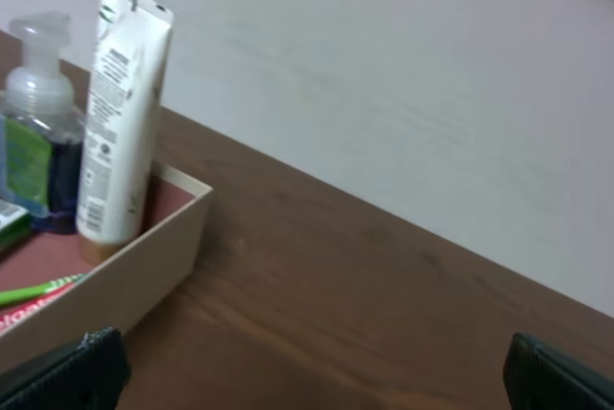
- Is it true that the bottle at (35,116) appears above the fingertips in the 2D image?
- yes
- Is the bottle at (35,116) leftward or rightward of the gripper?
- left
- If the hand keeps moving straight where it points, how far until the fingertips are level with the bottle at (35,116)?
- 21.7 centimeters
